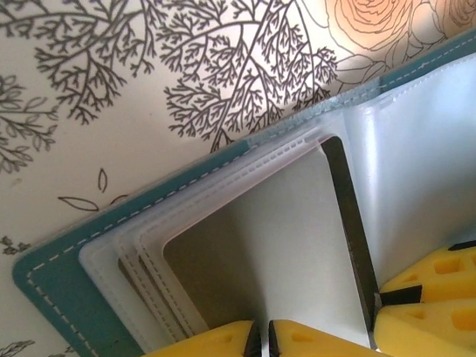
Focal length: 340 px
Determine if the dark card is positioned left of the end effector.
No
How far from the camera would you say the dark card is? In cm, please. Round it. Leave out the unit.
10
